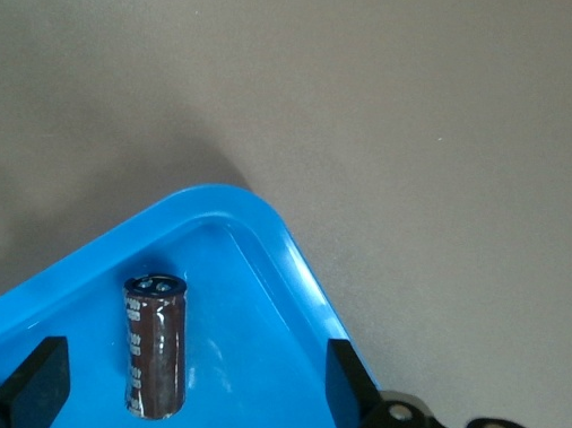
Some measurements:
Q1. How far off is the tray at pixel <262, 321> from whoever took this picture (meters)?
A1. roughly 0.227 meters

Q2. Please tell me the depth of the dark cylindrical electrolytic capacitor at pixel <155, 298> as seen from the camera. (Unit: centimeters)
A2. roughly 18.9 centimeters

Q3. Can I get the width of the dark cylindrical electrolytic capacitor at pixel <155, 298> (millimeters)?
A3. roughly 24 millimeters

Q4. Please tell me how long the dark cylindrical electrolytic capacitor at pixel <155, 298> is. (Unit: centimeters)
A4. roughly 6.5 centimeters

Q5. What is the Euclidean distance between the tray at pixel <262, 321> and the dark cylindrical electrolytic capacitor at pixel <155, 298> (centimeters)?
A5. roughly 6.6 centimeters

